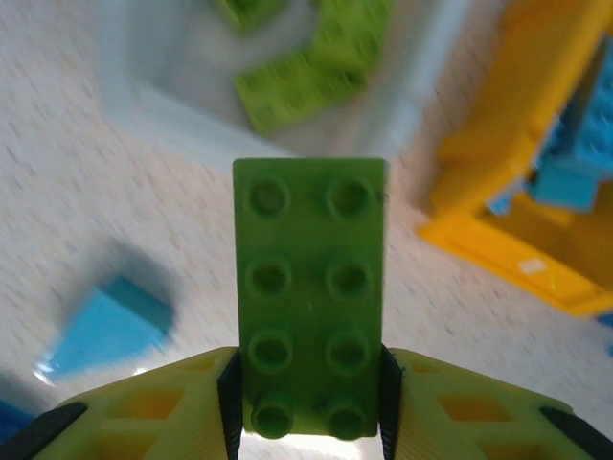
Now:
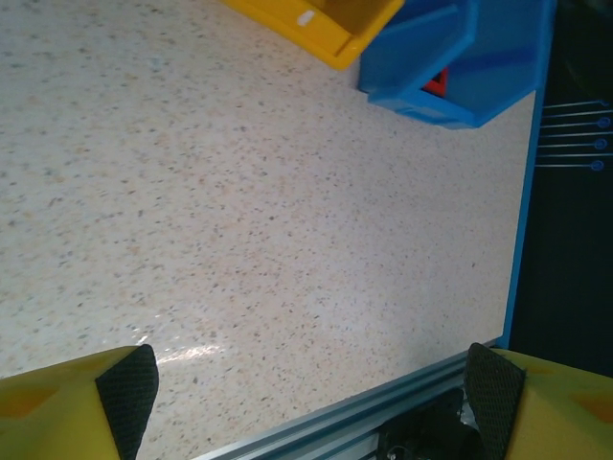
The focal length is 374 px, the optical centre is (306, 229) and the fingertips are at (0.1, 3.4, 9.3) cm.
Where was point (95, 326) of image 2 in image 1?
out of view
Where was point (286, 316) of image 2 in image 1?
out of view
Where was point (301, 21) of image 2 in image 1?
[525, 269]
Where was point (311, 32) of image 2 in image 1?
[539, 279]
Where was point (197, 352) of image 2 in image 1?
out of view
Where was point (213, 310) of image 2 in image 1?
out of view
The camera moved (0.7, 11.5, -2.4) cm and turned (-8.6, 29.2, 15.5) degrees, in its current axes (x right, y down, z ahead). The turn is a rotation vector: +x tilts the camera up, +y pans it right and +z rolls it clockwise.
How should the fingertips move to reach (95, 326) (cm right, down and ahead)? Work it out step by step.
Match in image 1: out of view, so can't triangulate
Depth by eye ~ 22.9 cm
Right of the camera ~ -13.1 cm
Down from the camera ~ 6.0 cm
From the fingertips = (right, down, depth) - fingertips = (-13.1, 6.0, 22.9) - (0.1, 3.4, 9.3) = (-13.2, 2.6, 13.6) cm
Between the fingers? no
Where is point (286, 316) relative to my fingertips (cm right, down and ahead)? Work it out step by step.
Match in image 1: out of view, so can't triangulate
Depth by eye ~ 33.0 cm
Right of the camera = (x - centre x) * depth / focal length = (286 - 306) * 33.0 / 374 = -1.8 cm
Down from the camera = (y - centre y) * depth / focal length = (316 - 229) * 33.0 / 374 = 7.7 cm
From the fingertips = (right, down, depth) - fingertips = (-1.8, 7.7, 33.0) - (0.1, 3.4, 9.3) = (-1.9, 4.3, 23.7) cm
Between the fingers? no
